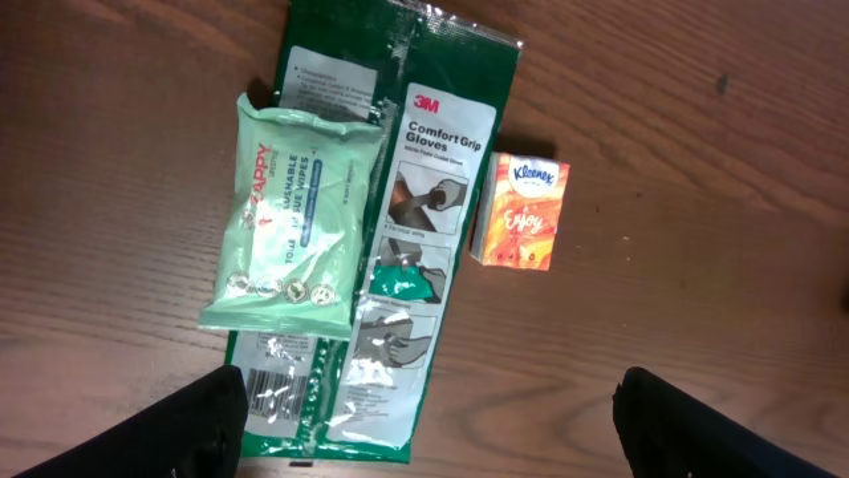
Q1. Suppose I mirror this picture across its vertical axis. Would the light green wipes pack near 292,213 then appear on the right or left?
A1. Right

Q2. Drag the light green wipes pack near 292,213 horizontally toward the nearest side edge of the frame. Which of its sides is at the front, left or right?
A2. Left

